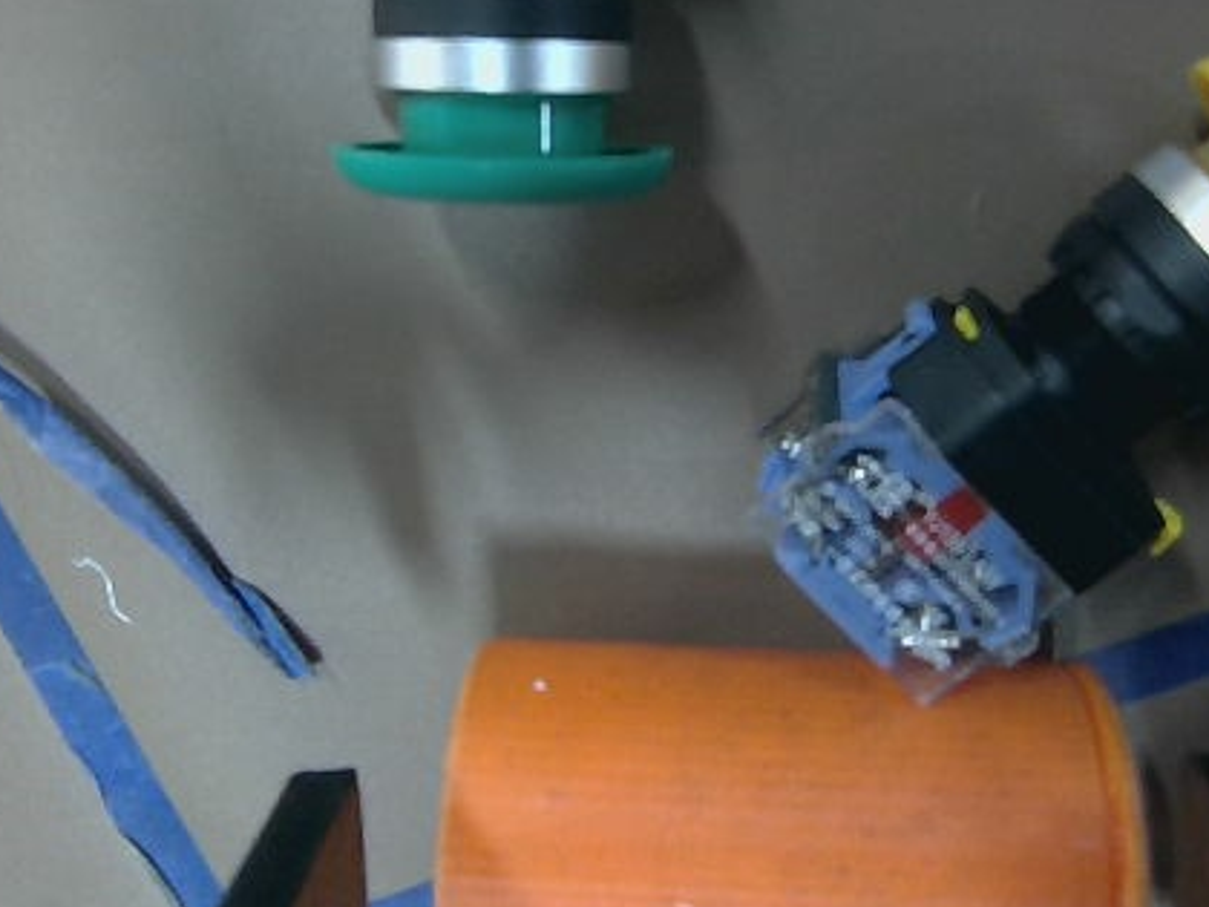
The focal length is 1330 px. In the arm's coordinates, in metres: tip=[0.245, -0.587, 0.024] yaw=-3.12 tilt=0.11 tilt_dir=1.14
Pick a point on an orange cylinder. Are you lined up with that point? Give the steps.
Orange cylinder: pixel (795, 827)
Spot straight below the gripper: (759, 792)
Gap right in the picture ~ 0.004 m
Gap up in the picture ~ 0.001 m
Picture right, in the arm's axes = (cos(yaw), sin(yaw)) = (cos(-3.12), sin(-3.12)) = (-1.000, -0.022)
Picture up, in the arm's axes = (-sin(yaw), cos(yaw)) = (0.022, -1.000)
Move = gap right * picture right + gap up * picture up = 0.004 * (-1.000, -0.022) + 0.001 * (0.022, -1.000) = (-0.004, -0.001) m
New position = tip + move = (0.245, -0.587) + (-0.004, -0.001) = (0.241, -0.588) m
Distance to move = sqrt((-0.004)**2 + (-0.001)**2) = 0.004 m
Lined up (within 0.02 m)? 0.004 < 0.02, so yes
